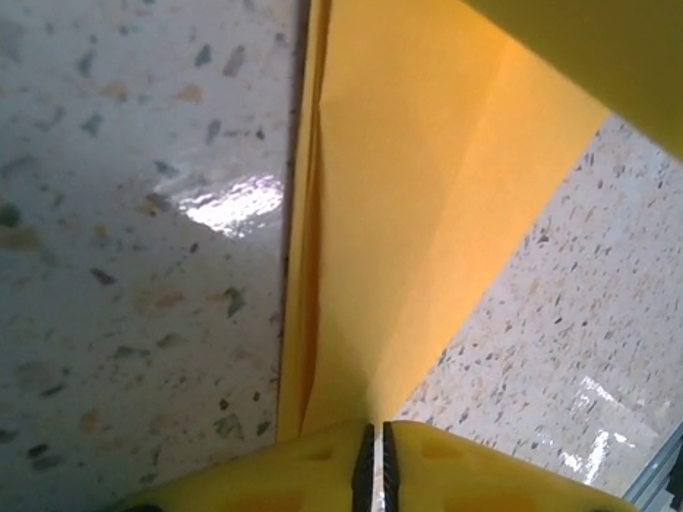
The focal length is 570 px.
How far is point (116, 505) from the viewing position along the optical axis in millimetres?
67

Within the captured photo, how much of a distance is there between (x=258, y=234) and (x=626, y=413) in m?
0.189

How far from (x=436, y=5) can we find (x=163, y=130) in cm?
3.6

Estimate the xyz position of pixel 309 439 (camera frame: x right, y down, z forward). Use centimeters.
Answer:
(-0.5, 2.6, 8.2)

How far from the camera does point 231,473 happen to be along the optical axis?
73mm

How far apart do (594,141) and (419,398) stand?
0.200 feet

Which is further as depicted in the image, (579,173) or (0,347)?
(579,173)

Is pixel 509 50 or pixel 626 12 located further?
pixel 509 50

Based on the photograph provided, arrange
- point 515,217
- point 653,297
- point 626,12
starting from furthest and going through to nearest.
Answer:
1. point 653,297
2. point 515,217
3. point 626,12

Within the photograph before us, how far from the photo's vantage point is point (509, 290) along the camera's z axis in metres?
0.110

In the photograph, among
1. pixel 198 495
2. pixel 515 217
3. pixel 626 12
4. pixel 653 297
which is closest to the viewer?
pixel 626 12

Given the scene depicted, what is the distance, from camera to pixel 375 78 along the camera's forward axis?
0.066 metres

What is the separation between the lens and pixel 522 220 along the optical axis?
0.332 ft

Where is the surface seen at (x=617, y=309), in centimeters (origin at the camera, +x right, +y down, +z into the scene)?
(7.7, 1.5, 15.6)

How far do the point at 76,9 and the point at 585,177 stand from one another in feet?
0.322

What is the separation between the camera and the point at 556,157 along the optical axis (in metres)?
0.100

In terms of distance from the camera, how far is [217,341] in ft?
0.221

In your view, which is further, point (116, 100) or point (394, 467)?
point (394, 467)

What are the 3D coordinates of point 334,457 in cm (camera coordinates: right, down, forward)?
(-0.1, 2.7, 7.6)

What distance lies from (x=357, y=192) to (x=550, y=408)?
0.348ft

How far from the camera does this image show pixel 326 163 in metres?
0.067

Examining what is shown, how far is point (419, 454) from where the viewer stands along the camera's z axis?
0.251ft
